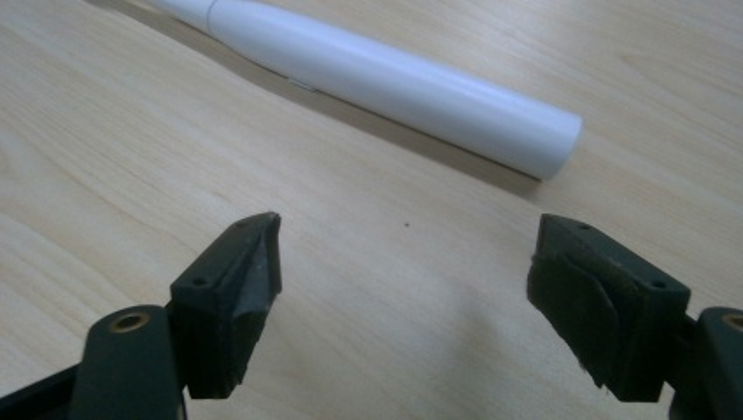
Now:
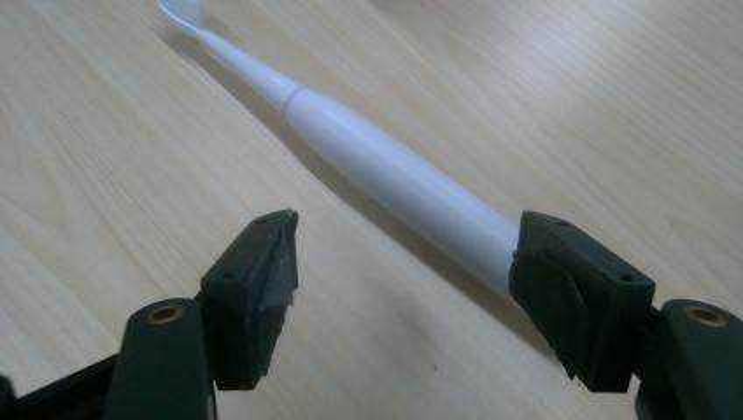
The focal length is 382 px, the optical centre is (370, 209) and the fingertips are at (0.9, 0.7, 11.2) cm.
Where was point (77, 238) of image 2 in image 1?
[22, 179]
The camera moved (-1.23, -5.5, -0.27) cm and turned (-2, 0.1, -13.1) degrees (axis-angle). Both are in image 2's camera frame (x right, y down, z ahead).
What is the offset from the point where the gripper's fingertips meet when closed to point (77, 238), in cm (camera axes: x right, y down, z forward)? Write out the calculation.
In image 1: (22, 179)
Lens distortion: small
Corrected for the turn = (22, 179) rotated by (2, -0.1, 13.1) degrees = (36, 87)
Disparity in y = 87 - 238 = -151 px
Pixels from centre = 87 - 209 = -122 px
Depth = (focal length · move down - pixels from centre · move ahead) / disparity = (382 · (-5.5) - (-122) · (-0.27)) / (-151) = (-2101 - 32.94) / (-151) = -2133.94 / (-151) = 14.1 cm
Right of the camera = (x - centre x) · depth / focal length = (77 - 370) · 14.1 / 382 = -10.8 cm
Down from the camera = (y - centre y) · depth / focal length = (238 - 209) · 14.1 / 382 = 1.1 cm
From the fingertips = (right, down, depth) - fingertips = (-10.8, 1.1, 14.1) - (0.9, 0.7, 11.2) = (-11.7, 0.4, 2.9) cm
Would closing now pinch that exact spot? no
